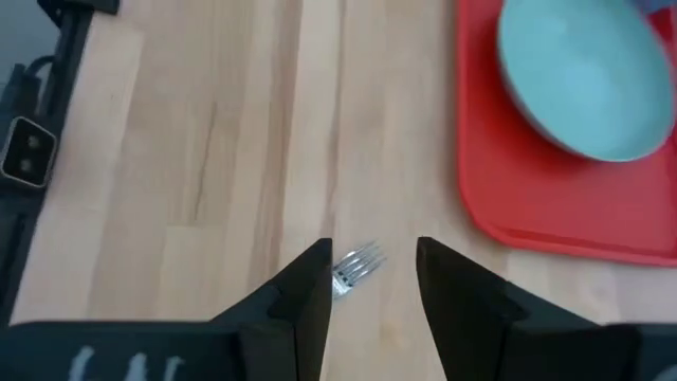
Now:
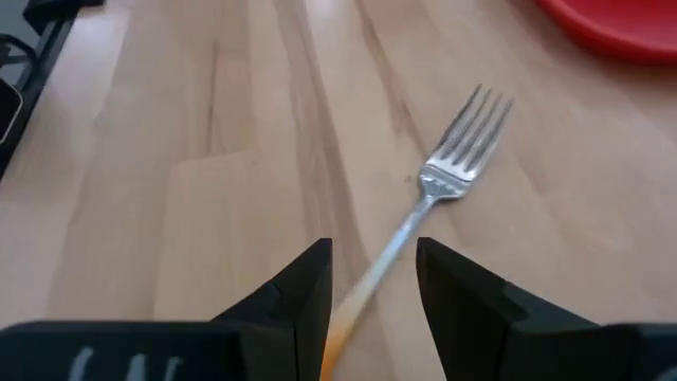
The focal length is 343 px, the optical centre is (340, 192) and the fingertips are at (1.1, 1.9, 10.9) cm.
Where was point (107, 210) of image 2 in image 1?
[122, 250]
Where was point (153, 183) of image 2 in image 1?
[154, 237]
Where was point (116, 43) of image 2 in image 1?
[129, 79]
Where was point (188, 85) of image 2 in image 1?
[187, 149]
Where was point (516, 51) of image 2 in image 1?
[426, 195]
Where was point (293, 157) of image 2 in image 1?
[250, 243]
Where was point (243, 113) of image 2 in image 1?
[224, 192]
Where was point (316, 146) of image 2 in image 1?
[267, 237]
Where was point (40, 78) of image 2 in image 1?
[64, 99]
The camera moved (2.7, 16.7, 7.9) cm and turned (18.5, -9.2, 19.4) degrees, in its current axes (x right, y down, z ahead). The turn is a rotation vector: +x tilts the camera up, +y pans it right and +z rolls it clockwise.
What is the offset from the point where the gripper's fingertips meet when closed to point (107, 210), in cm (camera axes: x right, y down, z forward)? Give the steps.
In image 1: (122, 250)
Lens distortion: small
Corrected for the turn = (122, 250) rotated by (-18.5, 9.2, -19.4) degrees = (219, 431)
Parallax in y = 431 − 210 = 221 px
Pixels from centre = 431 − 192 = 239 px
Depth = (focal length × move down − pixels from centre × move ahead) ÷ parallax = (343 × 16.7 − 239 × 7.9) ÷ 221 = (5728.1 − 1888.1) ÷ 221 = 3840 ÷ 221 = 17.4 cm
Right of the camera ≈ -12.0 cm
Down from the camera ≈ 0.9 cm
From the fingertips = (right, down, depth) − fingertips = (-12.0, 0.9, 17.4) − (1.1, 1.9, 10.9) = (-13.1, -1.0, 6.5) cm
Between the fingers? no
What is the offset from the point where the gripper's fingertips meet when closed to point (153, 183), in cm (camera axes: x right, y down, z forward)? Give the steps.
In image 1: (154, 237)
Lens distortion: small
Corrected for the turn = (154, 237) rotated by (-18.5, 9.2, -19.4) degrees = (247, 406)
Parallax in y = 406 − 183 = 223 px
Pixels from centre = 406 − 192 = 214 px
Depth = (focal length × move down − pixels from centre × move ahead) ÷ parallax = (343 × 16.7 − 214 × 7.9) ÷ 223 = (5728.1 − 1690.6) ÷ 223 = 4037.5 ÷ 223 = 18.1 cm
Right of the camera = (x − centre x) × depth ÷ focal length = (153 − 340) × 18.1 ÷ 343 = -9.9 cm
Down from the camera = (y − centre y) × depth ÷ focal length = (183 − 192) × 18.1 ÷ 343 = -0.5 cm
From the fingertips = (right, down, depth) − fingertips = (-9.9, -0.5, 18.1) − (1.1, 1.9, 10.9) = (-11.0, -2.4, 7.2) cm
Between the fingers? no
